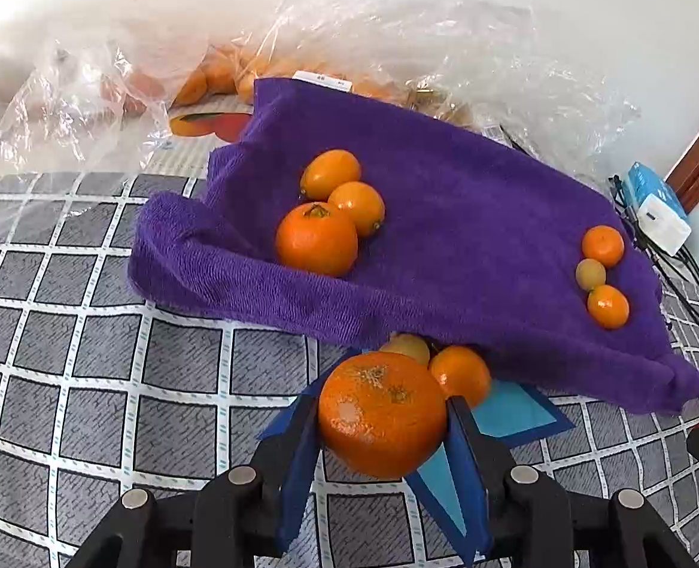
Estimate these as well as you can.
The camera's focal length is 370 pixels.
Operator: So which is further, the orange fruit located at (x=461, y=372) or the large orange mandarin located at (x=382, y=414)?
Robot: orange fruit
Operator: Do you think the spot at pixel (x=441, y=452) or the purple towel located at (x=448, y=231) is closer to the camera?
Robot: spot at pixel (x=441, y=452)
Operator: Farther one, the spot at pixel (x=175, y=114) or the spot at pixel (x=401, y=221)?
Robot: spot at pixel (x=175, y=114)
Operator: Can you tell if the spot at pixel (x=191, y=190) is more than 10 cm away from the camera?
Robot: yes
Operator: I'm wondering how far the large orange mandarin located at (x=382, y=414) is from the purple towel located at (x=448, y=231). [centimeters] Just the number.
Robot: 17.8
Operator: Can you tell me whether the spot at pixel (x=237, y=96) or the spot at pixel (x=508, y=483) is closer to the camera?
Robot: spot at pixel (x=508, y=483)
